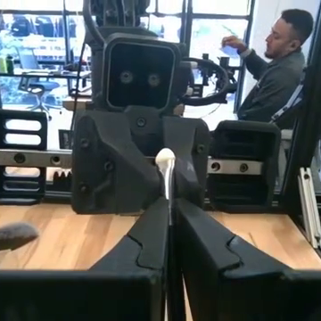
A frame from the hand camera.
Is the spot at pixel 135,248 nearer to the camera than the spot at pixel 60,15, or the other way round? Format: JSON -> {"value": "spot at pixel 135,248"}
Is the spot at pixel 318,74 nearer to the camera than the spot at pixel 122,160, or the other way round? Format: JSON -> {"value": "spot at pixel 122,160"}
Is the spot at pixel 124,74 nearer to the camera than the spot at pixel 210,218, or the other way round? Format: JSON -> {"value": "spot at pixel 210,218"}
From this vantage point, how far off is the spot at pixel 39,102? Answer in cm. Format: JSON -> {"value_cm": 425.9}
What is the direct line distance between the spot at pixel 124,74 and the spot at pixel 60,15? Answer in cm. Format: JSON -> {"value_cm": 444.2}
